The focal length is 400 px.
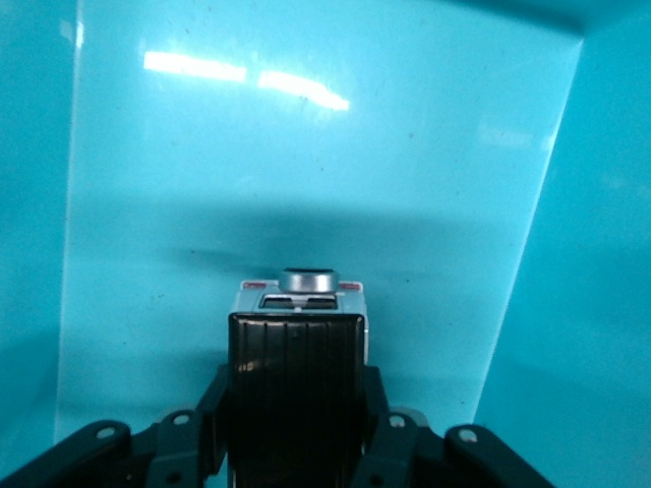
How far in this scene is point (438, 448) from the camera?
0.110m

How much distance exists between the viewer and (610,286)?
0.492 ft

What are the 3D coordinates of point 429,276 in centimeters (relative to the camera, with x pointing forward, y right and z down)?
(19.8, 5.1, 1.5)

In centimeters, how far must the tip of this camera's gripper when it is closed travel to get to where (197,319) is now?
6.2

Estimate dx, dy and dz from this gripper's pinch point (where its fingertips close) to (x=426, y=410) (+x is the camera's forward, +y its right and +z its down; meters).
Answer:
(0.051, 0.065, 0.031)

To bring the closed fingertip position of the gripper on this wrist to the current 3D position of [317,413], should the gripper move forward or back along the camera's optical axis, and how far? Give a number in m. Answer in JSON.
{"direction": "back", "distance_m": 0.034}

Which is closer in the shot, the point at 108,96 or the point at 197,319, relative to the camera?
the point at 108,96

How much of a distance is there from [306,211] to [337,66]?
65 mm

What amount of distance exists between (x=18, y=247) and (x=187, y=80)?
92 millimetres

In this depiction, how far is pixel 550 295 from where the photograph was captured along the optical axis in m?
0.178

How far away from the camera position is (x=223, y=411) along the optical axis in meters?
0.131

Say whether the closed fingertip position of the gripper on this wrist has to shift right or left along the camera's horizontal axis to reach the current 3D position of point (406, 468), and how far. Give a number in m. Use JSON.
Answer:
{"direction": "right", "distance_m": 0.029}

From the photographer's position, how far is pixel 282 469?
0.132 metres

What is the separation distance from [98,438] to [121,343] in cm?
8.9

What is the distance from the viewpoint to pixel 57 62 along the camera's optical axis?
0.149 meters

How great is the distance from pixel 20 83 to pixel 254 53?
0.085 meters

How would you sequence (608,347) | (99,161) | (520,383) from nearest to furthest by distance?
(608,347) < (99,161) < (520,383)

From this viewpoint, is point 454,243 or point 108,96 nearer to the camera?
point 108,96

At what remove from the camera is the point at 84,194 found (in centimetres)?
16.9

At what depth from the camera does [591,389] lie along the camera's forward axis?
151mm

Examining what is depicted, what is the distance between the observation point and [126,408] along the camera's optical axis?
7.60 inches

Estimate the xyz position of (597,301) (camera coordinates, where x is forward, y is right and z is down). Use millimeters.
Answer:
(154, 107, 22)

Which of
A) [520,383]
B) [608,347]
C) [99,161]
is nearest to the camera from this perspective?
[608,347]

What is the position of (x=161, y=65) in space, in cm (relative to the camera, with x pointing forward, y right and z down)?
(16.2, -6.9, -7.5)

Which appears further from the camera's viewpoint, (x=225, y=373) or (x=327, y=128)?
(x=327, y=128)

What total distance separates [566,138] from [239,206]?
156 millimetres

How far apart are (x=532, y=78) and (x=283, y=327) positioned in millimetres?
162
